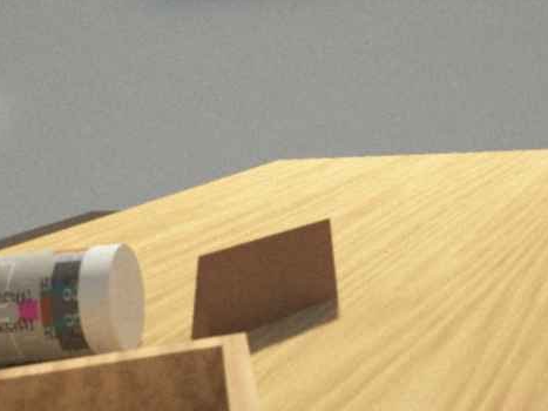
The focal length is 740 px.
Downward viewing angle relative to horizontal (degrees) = 10°
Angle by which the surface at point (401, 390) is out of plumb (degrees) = 90°
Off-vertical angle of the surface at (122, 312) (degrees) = 0°
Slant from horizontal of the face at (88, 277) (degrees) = 49°
